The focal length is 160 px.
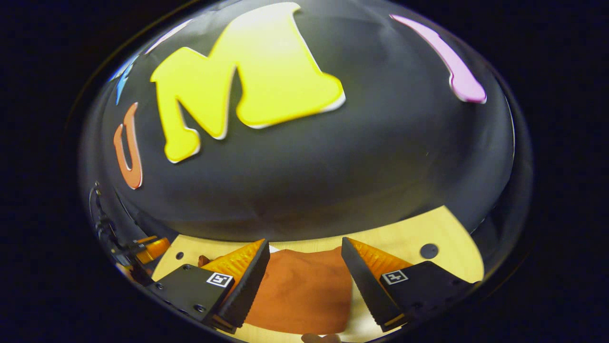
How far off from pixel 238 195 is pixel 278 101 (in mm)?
215

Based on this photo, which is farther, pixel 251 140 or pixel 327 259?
pixel 327 259

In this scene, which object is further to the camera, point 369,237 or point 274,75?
point 369,237

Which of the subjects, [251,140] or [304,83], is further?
[251,140]

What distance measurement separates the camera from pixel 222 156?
24.3 centimetres

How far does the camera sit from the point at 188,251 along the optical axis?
1.408 ft

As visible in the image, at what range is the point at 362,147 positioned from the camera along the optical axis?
22.2 centimetres

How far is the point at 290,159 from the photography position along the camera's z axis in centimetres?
24.0

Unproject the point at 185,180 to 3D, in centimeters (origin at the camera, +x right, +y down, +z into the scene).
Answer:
(-27.9, 1.4, 27.5)

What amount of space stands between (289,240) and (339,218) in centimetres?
17.5

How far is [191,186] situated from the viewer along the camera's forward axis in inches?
11.14

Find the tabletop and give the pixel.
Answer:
(442, 228)

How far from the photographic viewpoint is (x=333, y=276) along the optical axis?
0.281 meters

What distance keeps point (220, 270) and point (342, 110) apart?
240mm

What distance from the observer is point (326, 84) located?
17.5 centimetres

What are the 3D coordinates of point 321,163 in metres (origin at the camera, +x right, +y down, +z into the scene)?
(0.026, -0.021, 0.241)

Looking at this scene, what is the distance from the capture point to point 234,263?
0.082m

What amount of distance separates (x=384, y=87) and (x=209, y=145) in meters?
0.308
